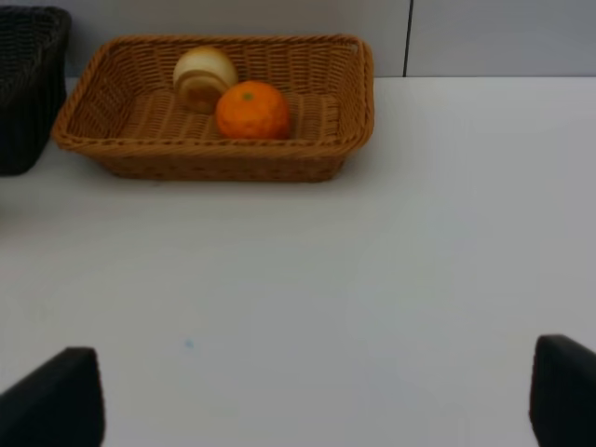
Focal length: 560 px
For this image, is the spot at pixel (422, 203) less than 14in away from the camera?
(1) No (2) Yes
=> (1)
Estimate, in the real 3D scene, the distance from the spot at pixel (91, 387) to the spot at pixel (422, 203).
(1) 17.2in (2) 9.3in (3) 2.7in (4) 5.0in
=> (1)
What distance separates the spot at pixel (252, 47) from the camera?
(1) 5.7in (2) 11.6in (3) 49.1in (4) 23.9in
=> (4)
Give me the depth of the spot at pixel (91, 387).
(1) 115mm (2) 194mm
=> (1)
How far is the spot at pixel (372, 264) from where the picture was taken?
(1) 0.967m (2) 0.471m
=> (2)
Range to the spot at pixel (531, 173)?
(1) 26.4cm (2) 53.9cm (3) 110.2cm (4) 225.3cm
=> (2)
